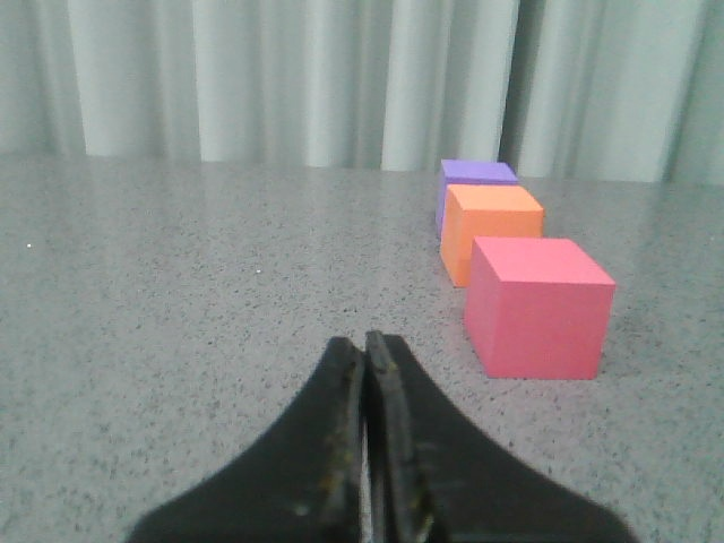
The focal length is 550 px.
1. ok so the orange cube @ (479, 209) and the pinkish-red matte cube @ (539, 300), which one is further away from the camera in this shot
I'd go with the orange cube.
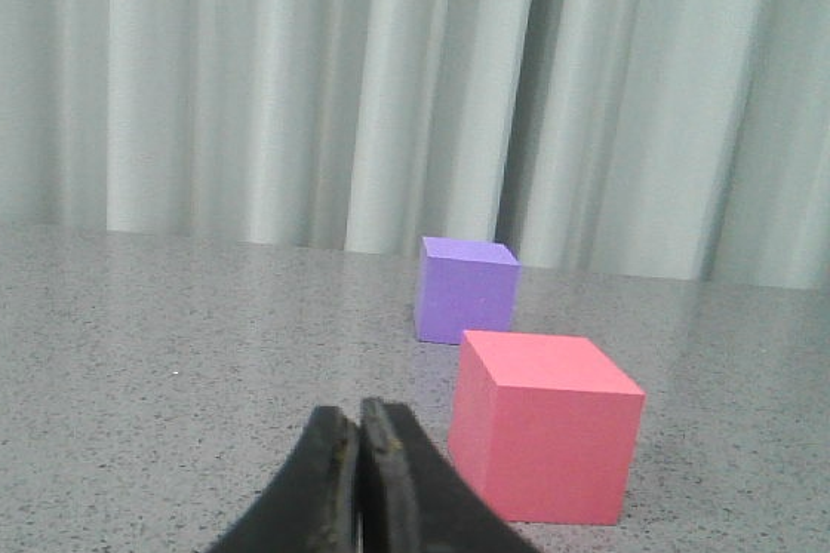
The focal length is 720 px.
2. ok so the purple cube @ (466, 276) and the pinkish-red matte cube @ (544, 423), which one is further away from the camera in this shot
I'd go with the purple cube.
